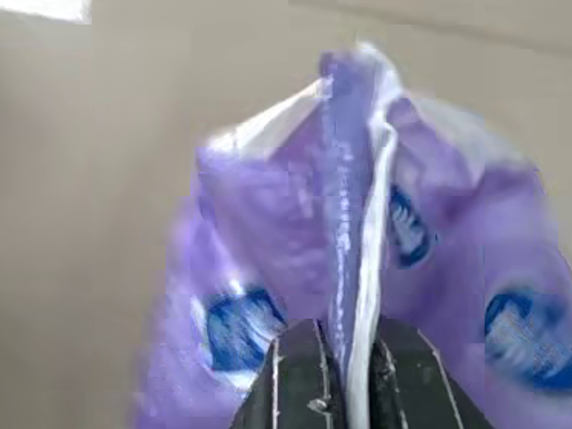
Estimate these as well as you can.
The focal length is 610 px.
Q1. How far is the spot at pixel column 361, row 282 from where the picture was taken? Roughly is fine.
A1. 8 cm

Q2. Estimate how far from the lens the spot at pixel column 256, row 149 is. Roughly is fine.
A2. 12 cm

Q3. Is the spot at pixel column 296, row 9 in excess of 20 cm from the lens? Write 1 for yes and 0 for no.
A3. 1

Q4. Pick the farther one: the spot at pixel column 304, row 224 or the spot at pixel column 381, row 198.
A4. the spot at pixel column 304, row 224

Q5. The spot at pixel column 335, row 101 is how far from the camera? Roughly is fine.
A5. 11 cm

